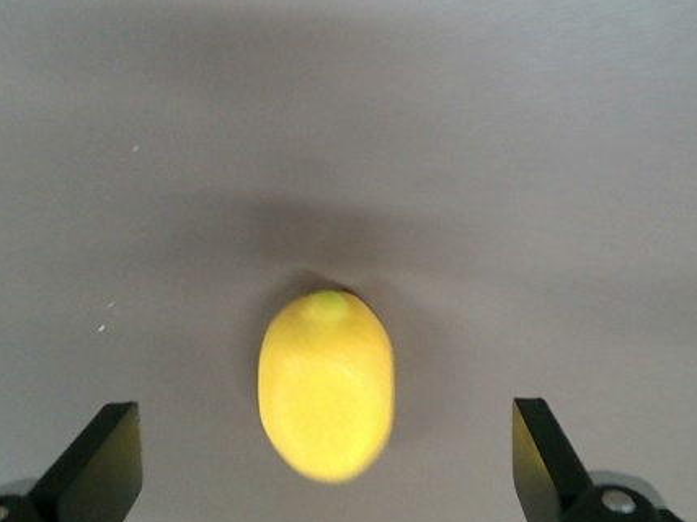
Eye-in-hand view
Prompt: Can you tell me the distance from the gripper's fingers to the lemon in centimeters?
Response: The distance separating the lemon from the fingertips is 9.9 cm.

